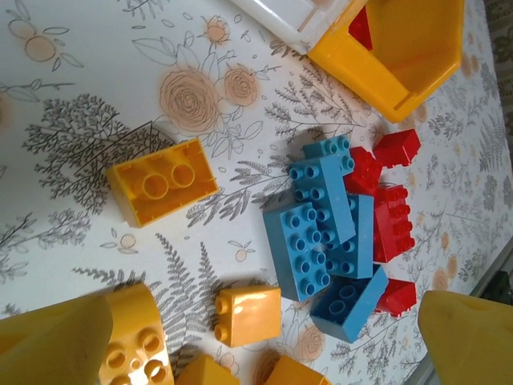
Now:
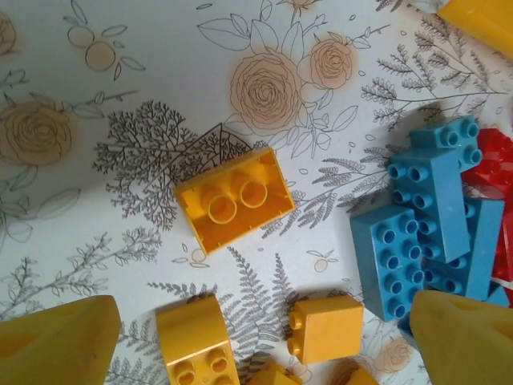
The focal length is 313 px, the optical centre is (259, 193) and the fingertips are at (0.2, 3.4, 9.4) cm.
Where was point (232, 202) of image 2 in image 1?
[164, 181]
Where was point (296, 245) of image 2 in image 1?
[219, 235]
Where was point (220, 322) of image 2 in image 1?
[151, 304]
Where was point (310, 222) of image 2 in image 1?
[230, 215]
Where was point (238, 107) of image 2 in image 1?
[166, 110]
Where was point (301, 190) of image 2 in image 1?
[221, 186]
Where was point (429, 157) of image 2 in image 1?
[318, 157]
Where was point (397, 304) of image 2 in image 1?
[307, 283]
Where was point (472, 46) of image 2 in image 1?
[338, 90]
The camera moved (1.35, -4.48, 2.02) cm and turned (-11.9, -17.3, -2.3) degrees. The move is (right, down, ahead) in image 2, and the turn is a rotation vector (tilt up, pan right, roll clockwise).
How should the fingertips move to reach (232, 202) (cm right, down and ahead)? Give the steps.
Match in image 1: (164, 181)
Lens distortion: small
With the camera's turn undone = (164, 181) rotated by (11.9, 17.3, 2.3) degrees = (262, 114)
Disparity in y = 114 - 202 = -88 px
Pixels from centre = 114 - 193 = -79 px
Depth = (focal length * move down - pixels from centre * move ahead) / disparity = (313 * (-4.48) - (-79) * 2.02) / (-88) = (-1402.24 - (-159.58)) / (-88) = -1242.66 / (-88) = 14.1 cm
Right of the camera = (x - centre x) * depth / focal length = (232 - 259) * 14.1 / 313 = -1.2 cm
Down from the camera = (y - centre y) * depth / focal length = (202 - 193) * 14.1 / 313 = 0.4 cm
From the fingertips = (right, down, depth) - fingertips = (-1.2, 0.4, 14.1) - (0.2, 3.4, 9.4) = (-1.4, -3.0, 4.7) cm
Between the fingers? no
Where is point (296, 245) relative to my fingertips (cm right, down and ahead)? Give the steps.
Match in image 1: (219, 235)
Lens distortion: small
With the camera's turn undone = (219, 235) rotated by (11.9, 17.3, 2.3) degrees = (314, 170)
Disparity in y = 170 - 245 = -75 px
Pixels from centre = 170 - 193 = -23 px
Depth = (focal length * move down - pixels from centre * move ahead) / disparity = (313 * (-4.48) - (-23) * 2.02) / (-75) = (-1402.24 - (-46.46)) / (-75) = -1355.78 / (-75) = 18.1 cm
Right of the camera = (x - centre x) * depth / focal length = (296 - 259) * 18.1 / 313 = 2.1 cm
Down from the camera = (y - centre y) * depth / focal length = (245 - 193) * 18.1 / 313 = 3.0 cm
From the fingertips = (right, down, depth) - fingertips = (2.1, 3.0, 18.1) - (0.2, 3.4, 9.4) = (1.9, -0.4, 8.7) cm
Between the fingers? no
